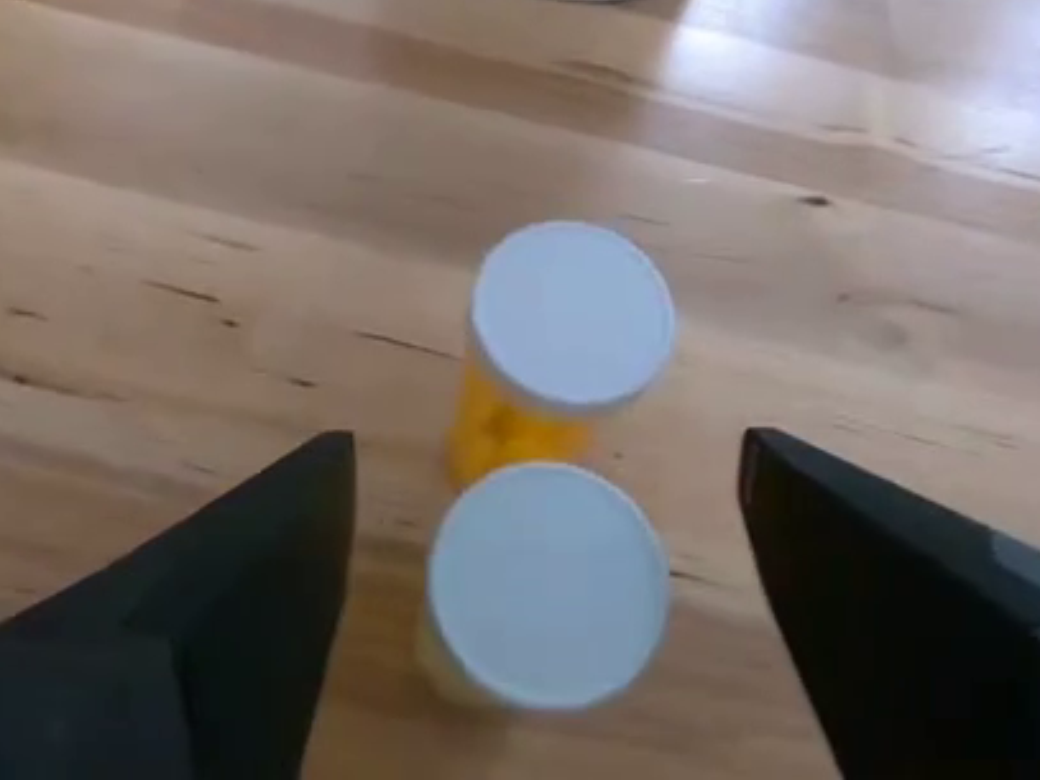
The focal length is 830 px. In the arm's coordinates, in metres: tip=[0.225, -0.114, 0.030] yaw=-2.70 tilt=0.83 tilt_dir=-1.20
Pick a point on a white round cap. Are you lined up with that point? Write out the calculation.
White round cap: pixel (548, 579)
Where the gripper would land if it went straight down: (568, 465)
Offset right in the image ≈ -0.005 m
Offset up in the image ≈ -0.016 m
Image right, in the arm's axes = (cos(yaw), sin(yaw)) = (cos(-2.70), sin(-2.70)) = (-0.904, -0.427)
Image up, in the arm's axes = (-sin(yaw), cos(yaw)) = (0.427, -0.904)
Move = offset right · image right + offset up · image up = -0.005 · (-0.904, -0.427) + (-0.016) · (0.427, -0.904) = (-0.002, 0.017) m
New position = tip + move = (0.225, -0.114) + (-0.002, 0.017) = (0.223, -0.097) m
Length of the move = √((-0.002)² + 0.017²) = 0.017 m
Lined up (within 0.02 m)? 0.017 < 0.02, so yes
